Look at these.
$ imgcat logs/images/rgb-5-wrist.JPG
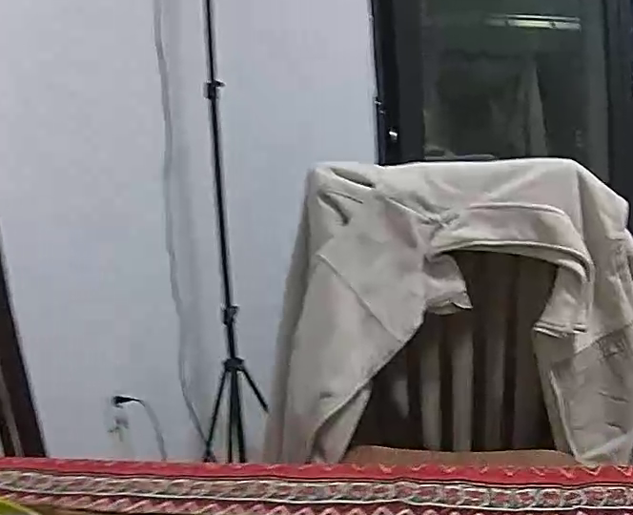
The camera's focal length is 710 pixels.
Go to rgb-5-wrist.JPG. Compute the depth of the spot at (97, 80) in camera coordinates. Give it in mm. ~1475 mm
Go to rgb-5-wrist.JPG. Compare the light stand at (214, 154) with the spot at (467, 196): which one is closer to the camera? the spot at (467, 196)
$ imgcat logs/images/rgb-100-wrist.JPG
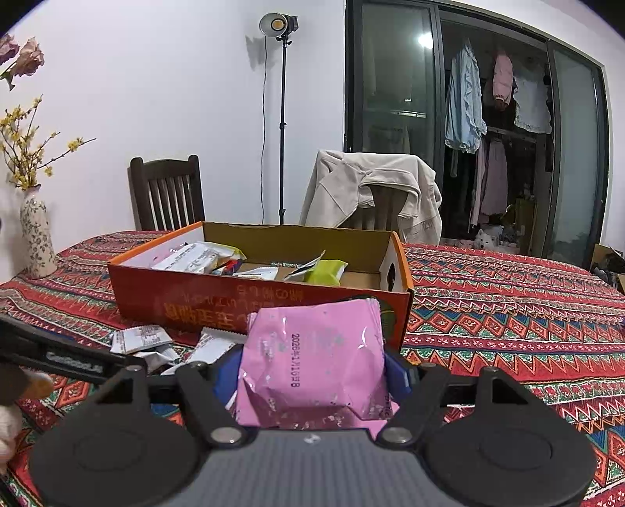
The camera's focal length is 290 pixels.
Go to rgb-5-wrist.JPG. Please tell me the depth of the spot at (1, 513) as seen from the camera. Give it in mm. ~215 mm
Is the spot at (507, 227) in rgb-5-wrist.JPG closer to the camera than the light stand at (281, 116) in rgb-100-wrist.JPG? yes
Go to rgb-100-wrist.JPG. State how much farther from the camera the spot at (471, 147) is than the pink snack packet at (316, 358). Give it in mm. ~1907 mm
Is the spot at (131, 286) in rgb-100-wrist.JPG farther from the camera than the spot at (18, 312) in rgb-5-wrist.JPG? no
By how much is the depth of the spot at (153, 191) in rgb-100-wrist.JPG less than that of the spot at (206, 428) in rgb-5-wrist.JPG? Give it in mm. 942 mm
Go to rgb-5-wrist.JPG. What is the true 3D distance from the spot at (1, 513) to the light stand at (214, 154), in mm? ~1550 mm
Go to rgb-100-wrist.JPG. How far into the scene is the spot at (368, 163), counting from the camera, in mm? ~1072 mm
